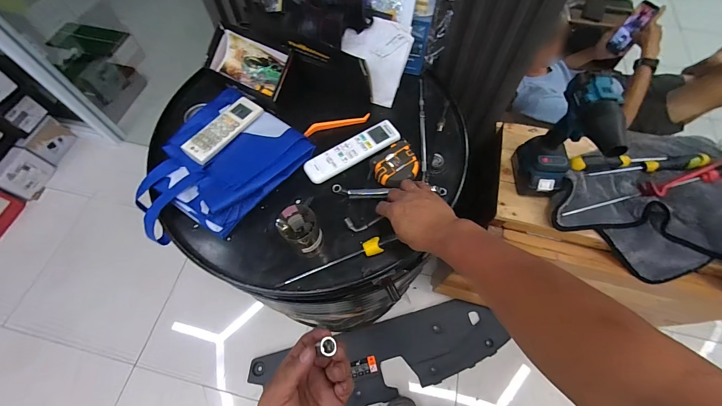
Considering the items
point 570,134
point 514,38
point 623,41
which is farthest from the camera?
point 623,41

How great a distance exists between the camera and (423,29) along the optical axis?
60.8 centimetres

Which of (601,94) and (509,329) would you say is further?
(601,94)

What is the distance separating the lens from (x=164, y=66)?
1953 mm

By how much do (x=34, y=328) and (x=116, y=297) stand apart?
0.914 ft

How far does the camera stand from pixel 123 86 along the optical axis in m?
1.77

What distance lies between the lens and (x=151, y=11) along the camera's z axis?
1.94m

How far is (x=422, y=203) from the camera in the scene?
42.6 cm

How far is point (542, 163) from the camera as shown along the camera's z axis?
624mm

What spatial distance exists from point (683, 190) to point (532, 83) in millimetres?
599

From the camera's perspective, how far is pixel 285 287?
475 millimetres

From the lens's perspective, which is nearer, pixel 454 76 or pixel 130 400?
pixel 454 76

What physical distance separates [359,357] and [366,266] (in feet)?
2.88

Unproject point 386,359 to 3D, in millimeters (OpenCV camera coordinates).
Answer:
(98, 605, 1221)

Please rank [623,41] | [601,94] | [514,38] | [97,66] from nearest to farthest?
[601,94], [514,38], [623,41], [97,66]

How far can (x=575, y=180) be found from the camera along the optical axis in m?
0.65

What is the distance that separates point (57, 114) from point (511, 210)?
206.8 centimetres

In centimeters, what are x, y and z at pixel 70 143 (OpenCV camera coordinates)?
(-151.6, -31.1, 165.0)

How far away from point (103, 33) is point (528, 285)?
8.199 feet

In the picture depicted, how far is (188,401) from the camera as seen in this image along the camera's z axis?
1204 millimetres

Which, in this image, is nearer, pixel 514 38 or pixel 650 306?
pixel 514 38

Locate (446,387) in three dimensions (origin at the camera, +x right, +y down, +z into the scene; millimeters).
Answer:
(318, 689, 1180)

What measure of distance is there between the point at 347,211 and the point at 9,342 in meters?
1.67
